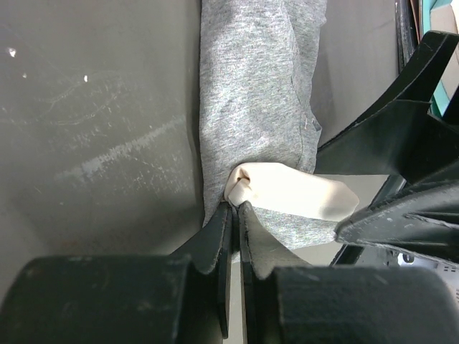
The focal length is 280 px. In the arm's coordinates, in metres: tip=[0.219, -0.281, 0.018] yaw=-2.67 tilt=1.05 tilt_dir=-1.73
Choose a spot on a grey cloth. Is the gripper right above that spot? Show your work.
Grey cloth: pixel (260, 43)
Where the gripper would land: (223, 206)
Offset right in the picture ~ 0.011 m
Offset up in the picture ~ 0.085 m
Picture right, in the arm's axes = (cos(yaw), sin(yaw)) = (cos(-2.67), sin(-2.67)) = (-0.891, -0.454)
Picture up, in the arm's axes = (-sin(yaw), cos(yaw)) = (0.454, -0.891)
Move = offset right * picture right + offset up * picture up = 0.011 * (-0.891, -0.454) + 0.085 * (0.454, -0.891) = (0.029, -0.081) m
New position = tip + move = (0.219, -0.281) + (0.029, -0.081) = (0.248, -0.362) m
Length of the move = sqrt(0.029**2 + (-0.081)**2) = 0.086 m
Lined up (within 0.02 m)? 0.086 >= 0.02, so no
